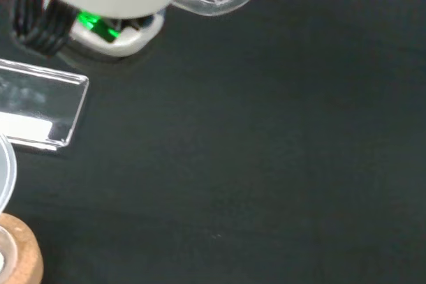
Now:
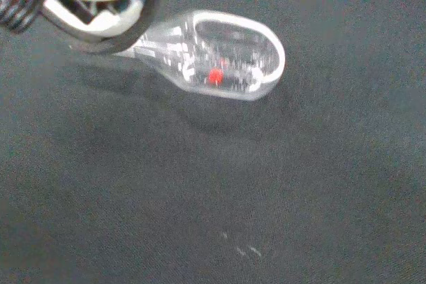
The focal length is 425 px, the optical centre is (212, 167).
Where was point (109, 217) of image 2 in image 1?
[150, 225]
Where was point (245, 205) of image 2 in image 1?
[215, 216]
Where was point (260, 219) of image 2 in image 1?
[222, 222]
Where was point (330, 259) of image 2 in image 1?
[255, 238]
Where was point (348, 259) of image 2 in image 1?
[263, 237]
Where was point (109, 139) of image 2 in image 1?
[143, 187]
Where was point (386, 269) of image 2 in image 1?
[279, 241]
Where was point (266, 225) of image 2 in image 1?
[225, 225]
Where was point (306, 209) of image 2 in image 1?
[243, 217]
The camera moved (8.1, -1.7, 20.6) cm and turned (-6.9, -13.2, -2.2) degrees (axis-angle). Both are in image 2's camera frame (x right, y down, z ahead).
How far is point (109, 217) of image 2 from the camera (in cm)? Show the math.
Match in image 1: (150, 225)
Lens distortion: small
With the camera's turn undone = (150, 225) rotated by (6.9, 13.2, 2.2) degrees = (247, 173)
Disparity in x = 247 - 109 = 138 px
Pixels from centre = 247 - 212 = 35 px
Depth = (focal length · move right - pixels from centre · move ahead) / disparity = (425 · 8.1 - 35 · 20.6) / 138 = (3442.5 - 721) / 138 = 2721.5 / 138 = 19.7 cm
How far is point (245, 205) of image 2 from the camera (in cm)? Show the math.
Match in image 1: (215, 216)
Lens distortion: small
With the camera's turn undone = (215, 216) rotated by (6.9, 13.2, 2.2) degrees = (314, 167)
Disparity in x = 314 - 245 = 69 px
Pixels from centre = 314 - 212 = 102 px
Depth = (focal length · move right - pixels from centre · move ahead) / disparity = (425 · 8.1 - 102 · 20.6) / 69 = (3442.5 - 2101.2) / 69 = 1341.3 / 69 = 19.4 cm
